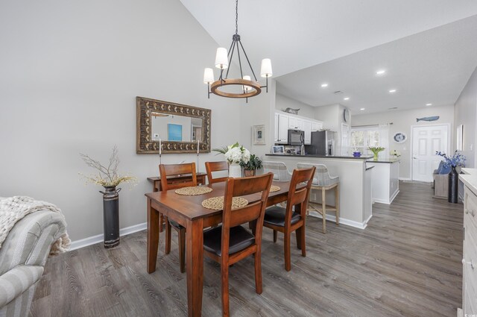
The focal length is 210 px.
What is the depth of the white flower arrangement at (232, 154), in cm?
203.9
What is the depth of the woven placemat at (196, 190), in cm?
204.9
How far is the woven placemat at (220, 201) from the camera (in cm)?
160.9
